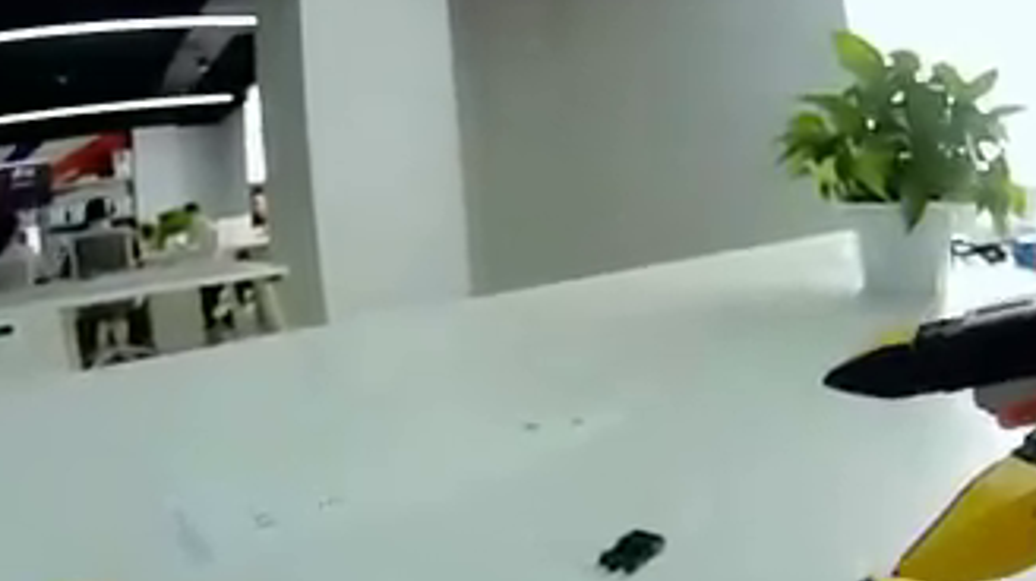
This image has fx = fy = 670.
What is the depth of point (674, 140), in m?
2.738
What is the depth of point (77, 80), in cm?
460.9
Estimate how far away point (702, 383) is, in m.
0.533
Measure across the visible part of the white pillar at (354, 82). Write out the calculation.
True span ≈ 81.0 cm
Edges: (262, 91), (451, 74)
Apparent span = √((451 - 262)² + (91 - 74)²) = 190 px
